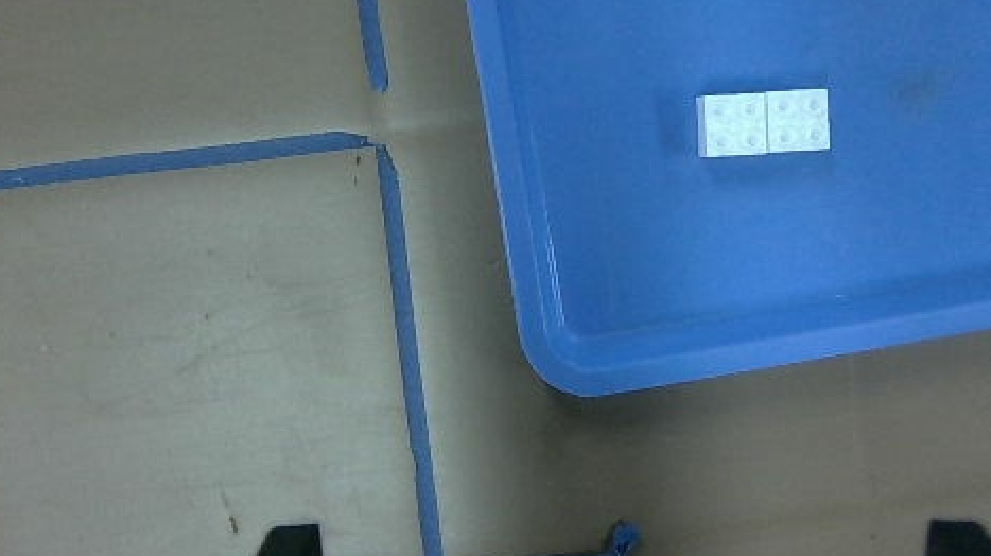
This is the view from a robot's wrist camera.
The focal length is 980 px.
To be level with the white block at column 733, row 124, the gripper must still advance 358 mm.
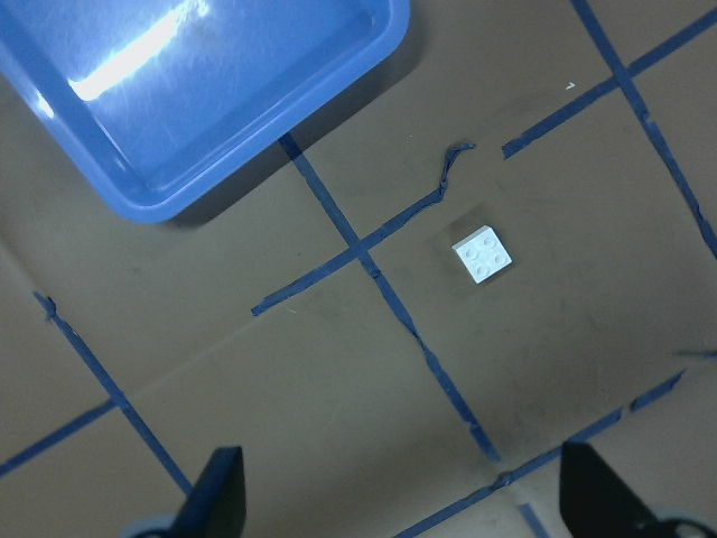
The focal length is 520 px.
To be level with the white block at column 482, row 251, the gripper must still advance 242 mm.
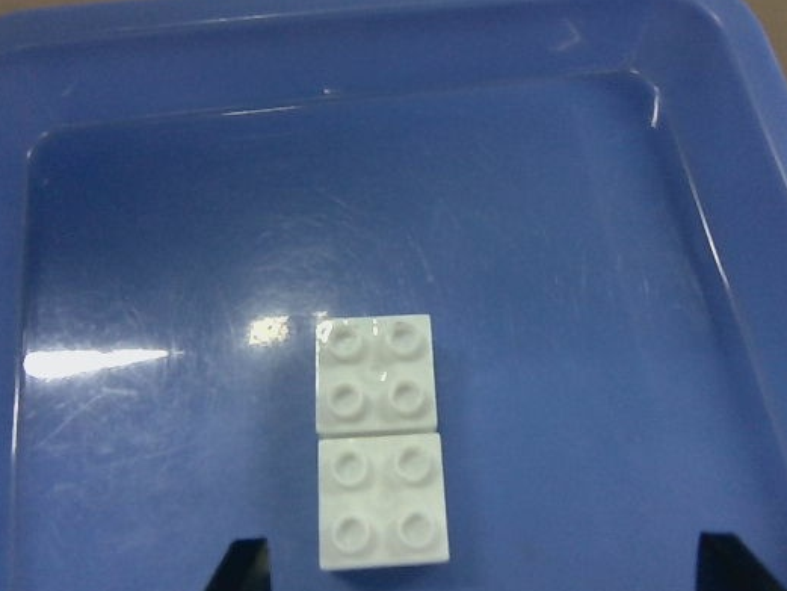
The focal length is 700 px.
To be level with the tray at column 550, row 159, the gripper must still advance 89 mm.
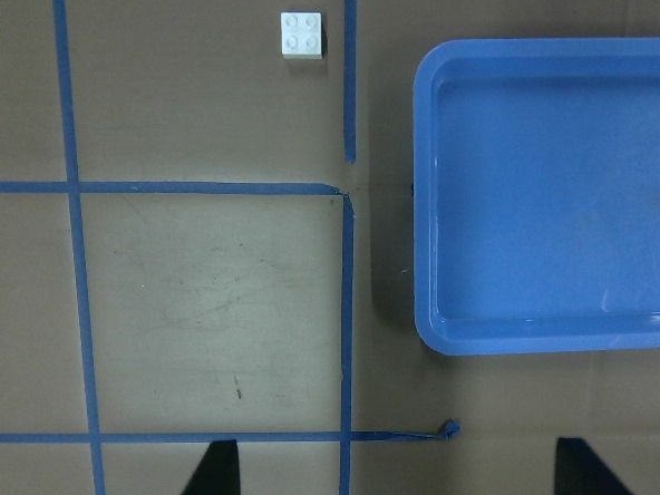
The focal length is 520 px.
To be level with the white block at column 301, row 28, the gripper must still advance 288 mm.
